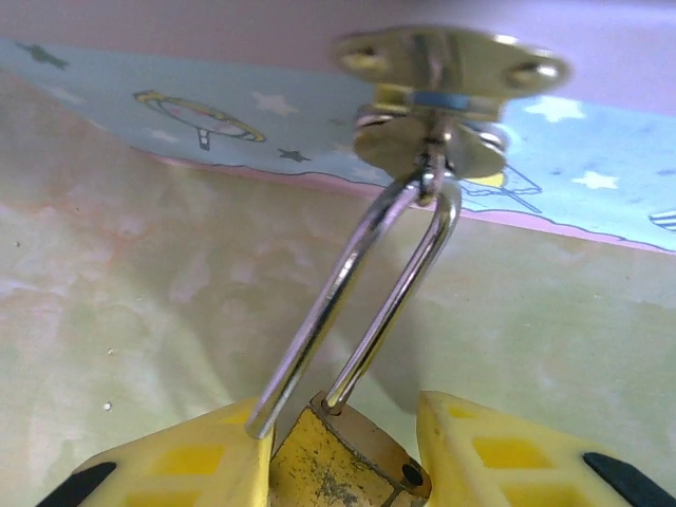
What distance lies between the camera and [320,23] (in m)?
0.042

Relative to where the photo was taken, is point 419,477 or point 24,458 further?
point 24,458

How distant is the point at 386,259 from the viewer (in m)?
0.103

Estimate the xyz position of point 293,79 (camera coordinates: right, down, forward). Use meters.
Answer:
(-0.006, -0.023, 0.054)

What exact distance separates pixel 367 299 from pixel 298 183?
0.035m

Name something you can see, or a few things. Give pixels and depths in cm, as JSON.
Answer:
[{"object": "padlock", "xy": [322, 470], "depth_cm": 8.2}]

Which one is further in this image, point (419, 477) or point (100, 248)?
point (100, 248)

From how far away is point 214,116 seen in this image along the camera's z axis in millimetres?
73

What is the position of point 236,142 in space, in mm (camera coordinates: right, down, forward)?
(-22, -23, 85)

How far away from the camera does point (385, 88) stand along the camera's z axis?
0.051 meters

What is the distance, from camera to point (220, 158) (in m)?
0.100

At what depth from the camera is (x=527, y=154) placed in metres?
0.061

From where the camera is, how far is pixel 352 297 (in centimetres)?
10.3

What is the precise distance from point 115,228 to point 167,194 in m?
0.018

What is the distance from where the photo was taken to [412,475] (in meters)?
0.083

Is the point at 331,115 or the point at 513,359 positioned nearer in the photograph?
the point at 331,115

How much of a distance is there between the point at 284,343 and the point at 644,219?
0.270ft

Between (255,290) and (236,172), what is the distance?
0.104ft
